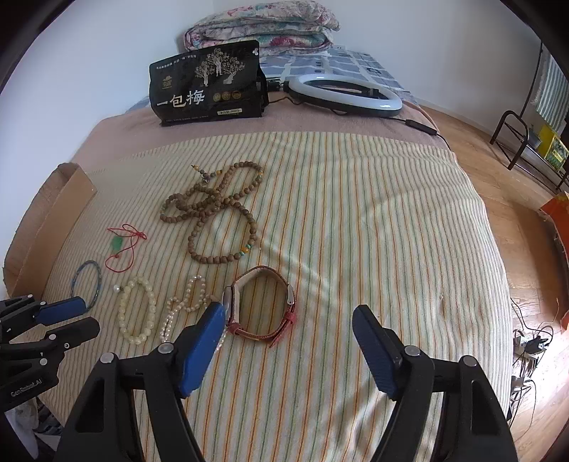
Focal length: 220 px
Which sits closer to the camera, the surface at (253,265) or the surface at (237,366), in this frame? -> the surface at (237,366)
Work out how far the surface at (448,160) is from the surface at (237,366). -> roughly 40.8 cm
Depth of the surface at (315,91) from the viewer? -> roughly 32.4 cm
How far away from the viewer does the surface at (139,405) sit? -> roughly 12.5 cm
What's the depth to the surface at (260,277)? -> roughly 18.8 cm
From where this photo was taken, how far away is the surface at (320,137)? -> roughly 28.7 cm
From this vantage point, how far off is the surface at (448,160)? -> roughly 27.0 cm
